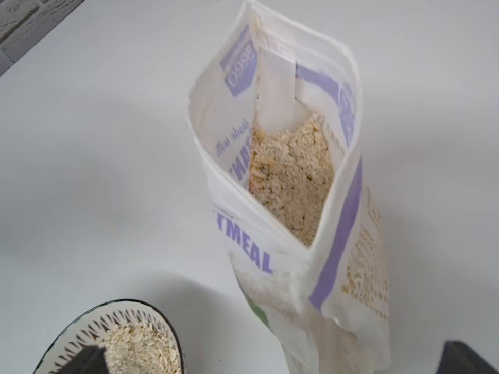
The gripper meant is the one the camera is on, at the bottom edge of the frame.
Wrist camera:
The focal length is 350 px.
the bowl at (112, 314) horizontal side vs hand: left
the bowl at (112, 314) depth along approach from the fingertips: 5.0 in
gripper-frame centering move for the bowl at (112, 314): left: 5.0 in; down: 4.9 in
